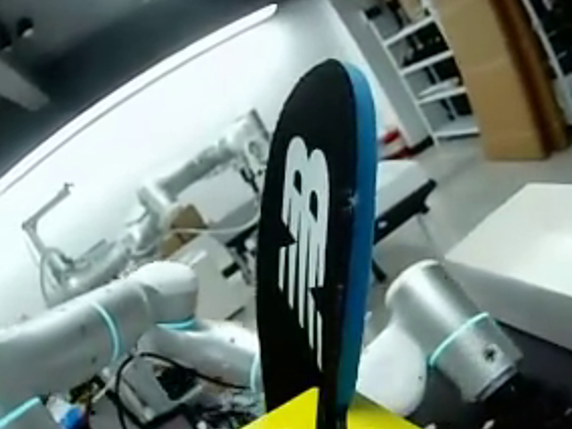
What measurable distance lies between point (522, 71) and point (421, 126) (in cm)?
223.1

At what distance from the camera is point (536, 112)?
120.14 inches

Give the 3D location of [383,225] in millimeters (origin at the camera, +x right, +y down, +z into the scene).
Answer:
(400, 44, 1744)

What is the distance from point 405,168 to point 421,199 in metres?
0.151

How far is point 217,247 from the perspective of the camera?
12.847ft

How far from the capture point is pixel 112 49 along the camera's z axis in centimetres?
435.4

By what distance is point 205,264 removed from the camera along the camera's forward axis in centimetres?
380.2

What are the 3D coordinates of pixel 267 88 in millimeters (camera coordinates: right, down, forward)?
(-227, -1442, 4756)

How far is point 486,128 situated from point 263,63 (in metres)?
2.568

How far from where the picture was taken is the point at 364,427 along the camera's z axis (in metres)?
0.087

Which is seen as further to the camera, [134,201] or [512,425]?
[134,201]

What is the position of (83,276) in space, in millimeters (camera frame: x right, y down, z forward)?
(-880, 252, 1695)

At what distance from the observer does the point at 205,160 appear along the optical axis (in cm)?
163.0

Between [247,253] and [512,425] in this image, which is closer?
[512,425]

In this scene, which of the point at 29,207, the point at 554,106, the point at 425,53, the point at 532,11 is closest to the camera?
the point at 532,11

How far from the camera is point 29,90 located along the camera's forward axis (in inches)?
145.80

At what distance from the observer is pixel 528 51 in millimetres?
2898

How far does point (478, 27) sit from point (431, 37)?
1.398 meters

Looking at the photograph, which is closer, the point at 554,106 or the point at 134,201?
the point at 554,106

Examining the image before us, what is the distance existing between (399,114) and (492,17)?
2.284 metres

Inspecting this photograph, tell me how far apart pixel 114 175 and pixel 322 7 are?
3.142 metres

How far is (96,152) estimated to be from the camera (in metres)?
4.388

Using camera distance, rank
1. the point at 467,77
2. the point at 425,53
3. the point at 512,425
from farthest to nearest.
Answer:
the point at 425,53 > the point at 467,77 > the point at 512,425
